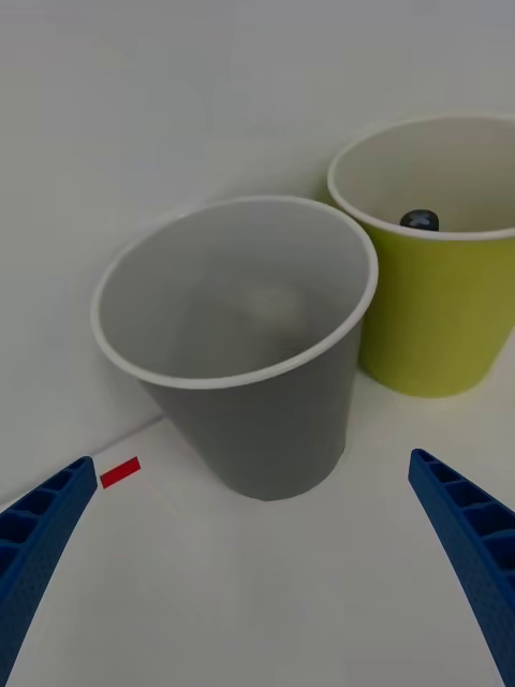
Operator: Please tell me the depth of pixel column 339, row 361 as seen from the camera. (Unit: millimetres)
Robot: 275mm
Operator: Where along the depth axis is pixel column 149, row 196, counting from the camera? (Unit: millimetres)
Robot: 348mm
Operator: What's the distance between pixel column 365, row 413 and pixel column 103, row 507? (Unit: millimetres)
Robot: 305mm
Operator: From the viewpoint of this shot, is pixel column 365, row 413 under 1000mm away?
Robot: yes
